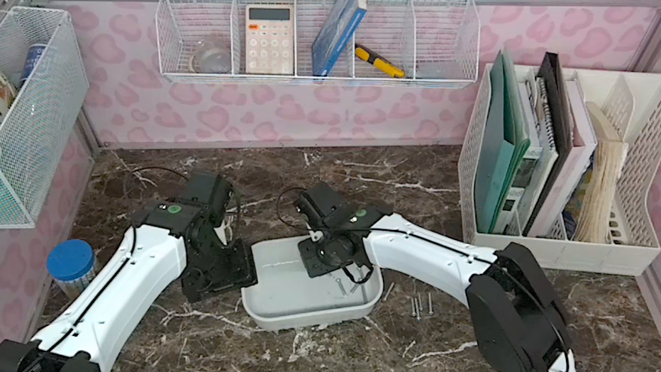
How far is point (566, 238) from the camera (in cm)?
95.5
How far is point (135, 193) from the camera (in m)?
1.156
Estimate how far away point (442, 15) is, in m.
1.028
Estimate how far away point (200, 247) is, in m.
0.635
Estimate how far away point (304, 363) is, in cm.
90.8
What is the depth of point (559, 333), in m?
0.594
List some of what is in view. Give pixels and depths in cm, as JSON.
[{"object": "green folder", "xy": [501, 151], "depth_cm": 81.6}, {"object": "blue book", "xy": [337, 40], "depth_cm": 91.2}, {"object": "clear round glass dish", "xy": [208, 59], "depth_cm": 95.5}, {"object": "white desktop file organizer", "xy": [559, 167], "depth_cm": 83.5}, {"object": "blue lidded jar", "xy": [64, 256], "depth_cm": 81.0}, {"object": "black notebook", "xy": [550, 73], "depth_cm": 90.8}]
